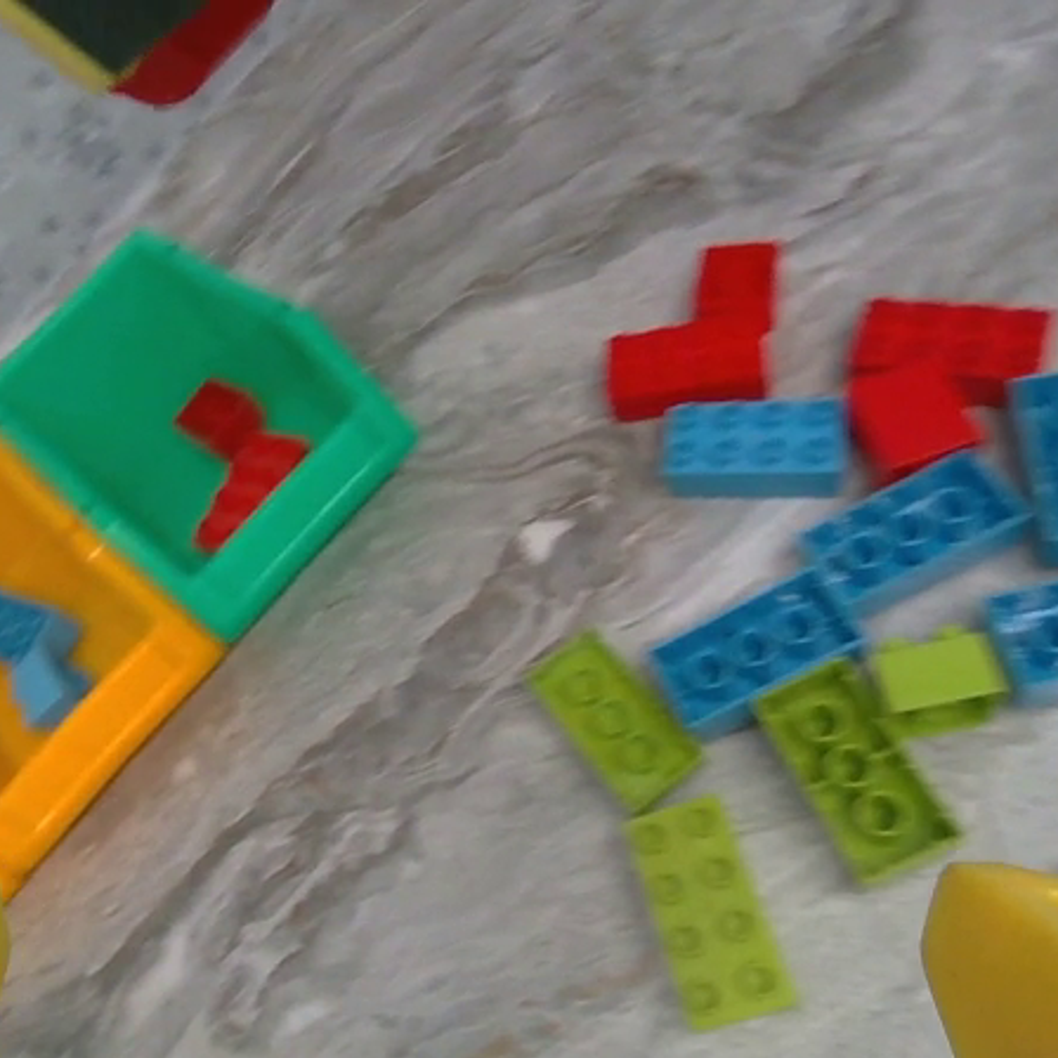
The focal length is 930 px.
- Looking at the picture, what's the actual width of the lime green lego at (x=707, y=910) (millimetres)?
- ~30 millimetres
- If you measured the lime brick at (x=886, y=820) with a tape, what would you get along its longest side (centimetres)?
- ~6.4 centimetres
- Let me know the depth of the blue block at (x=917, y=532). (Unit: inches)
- ~12.1 inches
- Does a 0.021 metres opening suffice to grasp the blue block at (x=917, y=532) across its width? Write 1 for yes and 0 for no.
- 0
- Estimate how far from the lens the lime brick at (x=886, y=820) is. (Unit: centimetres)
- ~27.3 centimetres
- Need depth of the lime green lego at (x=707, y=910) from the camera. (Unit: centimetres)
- ~27.9 centimetres
